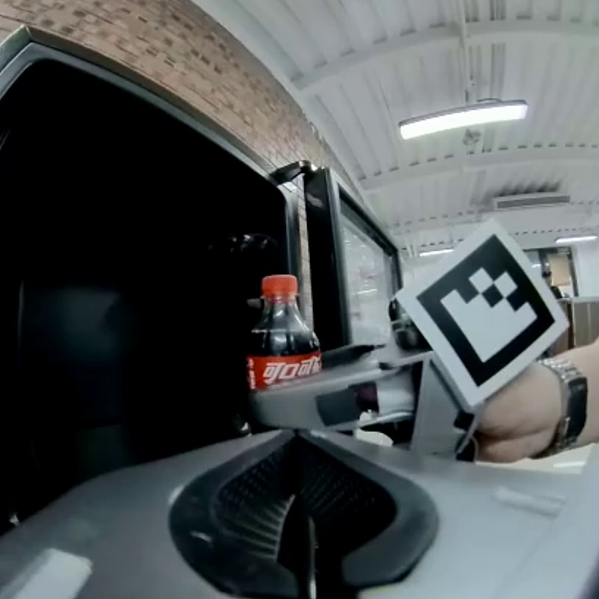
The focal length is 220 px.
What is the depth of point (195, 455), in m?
0.076
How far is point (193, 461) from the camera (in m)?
0.071
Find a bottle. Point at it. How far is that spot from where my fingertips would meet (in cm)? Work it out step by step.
Where the fingertips would meet: at (303, 426), depth ≈ 11.0 cm
Bottle: at (284, 341), depth ≈ 15.6 cm
Forward = object depth - fingertip depth = 15.6 - 11.0 = 4.6 cm
Right of the fingertips ≈ -1.1 cm
Down from the fingertips ≈ -4.2 cm
Distance = √(forward² + right² + down²) = √(4.6² + (-1.1)² + (-4.2)²) = 6.3 cm
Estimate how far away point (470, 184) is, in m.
2.447
